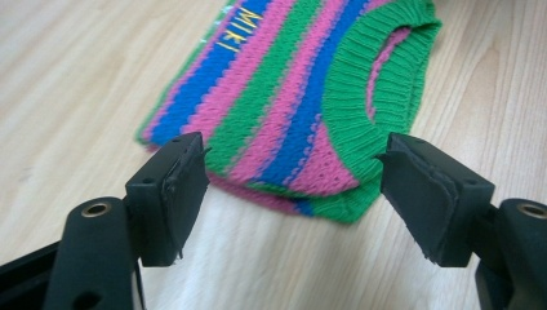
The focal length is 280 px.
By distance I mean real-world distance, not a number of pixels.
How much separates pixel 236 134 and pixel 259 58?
4.8cm

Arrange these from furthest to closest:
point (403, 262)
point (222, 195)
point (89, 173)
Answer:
point (89, 173) > point (222, 195) > point (403, 262)

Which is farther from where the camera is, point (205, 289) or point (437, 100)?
point (437, 100)

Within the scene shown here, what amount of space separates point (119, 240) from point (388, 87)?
0.147 m

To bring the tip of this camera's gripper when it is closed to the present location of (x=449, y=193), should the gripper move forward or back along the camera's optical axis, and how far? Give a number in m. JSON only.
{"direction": "back", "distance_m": 0.044}

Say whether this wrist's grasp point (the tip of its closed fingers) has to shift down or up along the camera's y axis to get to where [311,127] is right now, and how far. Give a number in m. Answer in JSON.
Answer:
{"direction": "up", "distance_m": 0.022}

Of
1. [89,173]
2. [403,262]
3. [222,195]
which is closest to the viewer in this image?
[403,262]

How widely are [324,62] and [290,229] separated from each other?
0.306 ft

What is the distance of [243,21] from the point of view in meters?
0.166

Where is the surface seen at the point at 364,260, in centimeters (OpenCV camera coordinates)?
(4.0, 4.7, 12.4)

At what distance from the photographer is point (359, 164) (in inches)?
5.34

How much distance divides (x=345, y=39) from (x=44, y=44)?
0.249 meters

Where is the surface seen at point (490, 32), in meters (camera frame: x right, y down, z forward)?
(0.131, -0.074, 0.168)

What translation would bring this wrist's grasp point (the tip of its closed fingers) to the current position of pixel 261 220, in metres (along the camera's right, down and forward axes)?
(-0.016, 0.025, 0.025)

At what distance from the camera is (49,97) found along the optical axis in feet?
0.679

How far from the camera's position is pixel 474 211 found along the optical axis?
0.222 feet

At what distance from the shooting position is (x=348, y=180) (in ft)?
0.438

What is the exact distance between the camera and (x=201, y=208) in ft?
0.479

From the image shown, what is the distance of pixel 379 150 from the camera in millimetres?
139

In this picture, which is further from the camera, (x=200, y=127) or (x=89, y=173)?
(x=89, y=173)

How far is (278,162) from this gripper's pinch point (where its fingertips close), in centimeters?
2.8

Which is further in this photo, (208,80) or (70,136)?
(70,136)

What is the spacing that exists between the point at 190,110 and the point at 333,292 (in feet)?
0.375

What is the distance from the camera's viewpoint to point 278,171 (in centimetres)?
13.8

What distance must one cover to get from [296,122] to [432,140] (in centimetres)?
7.2

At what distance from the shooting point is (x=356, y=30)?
164 mm

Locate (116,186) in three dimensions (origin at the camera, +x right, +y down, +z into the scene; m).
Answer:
(-0.091, 0.018, 0.162)
